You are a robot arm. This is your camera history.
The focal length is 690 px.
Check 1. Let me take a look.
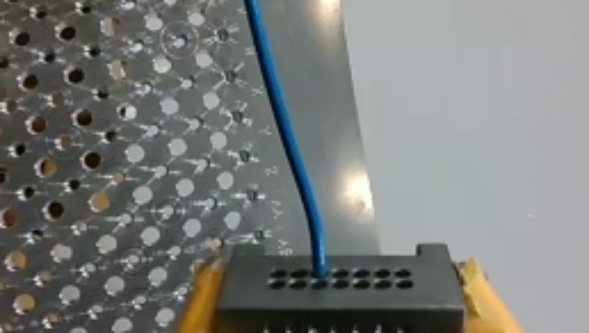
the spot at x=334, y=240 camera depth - 34.8 centimetres
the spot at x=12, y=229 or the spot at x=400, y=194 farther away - the spot at x=400, y=194
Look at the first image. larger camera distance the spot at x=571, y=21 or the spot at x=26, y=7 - the spot at x=571, y=21
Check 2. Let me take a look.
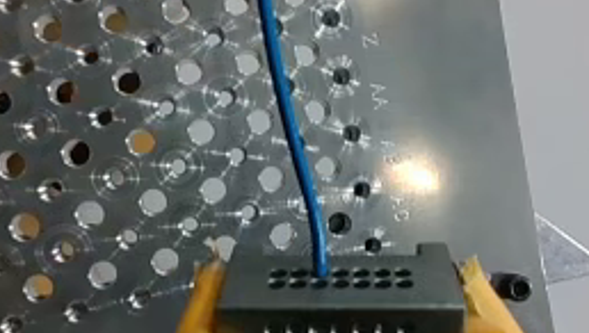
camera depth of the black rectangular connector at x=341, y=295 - 11.4 centimetres
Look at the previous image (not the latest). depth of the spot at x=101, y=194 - 32.7 centimetres
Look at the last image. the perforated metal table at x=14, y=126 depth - 22.3 centimetres
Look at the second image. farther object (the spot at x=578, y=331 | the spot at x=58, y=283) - the spot at x=578, y=331
